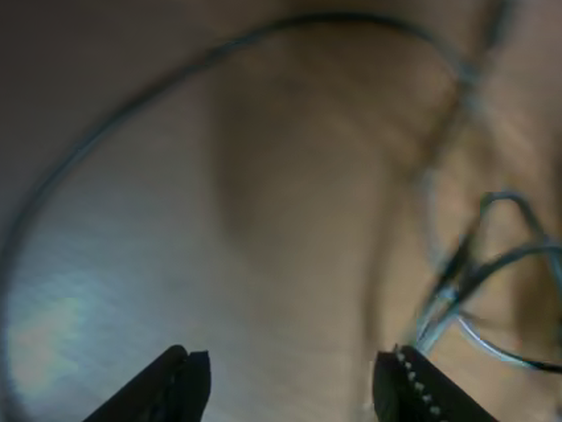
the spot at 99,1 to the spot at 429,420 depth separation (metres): 0.133
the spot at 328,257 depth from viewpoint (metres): 0.234
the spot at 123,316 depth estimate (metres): 0.210
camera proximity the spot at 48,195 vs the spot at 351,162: spot at 48,195
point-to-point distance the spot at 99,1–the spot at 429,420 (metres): 0.209
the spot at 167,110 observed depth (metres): 0.206
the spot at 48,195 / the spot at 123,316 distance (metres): 0.067
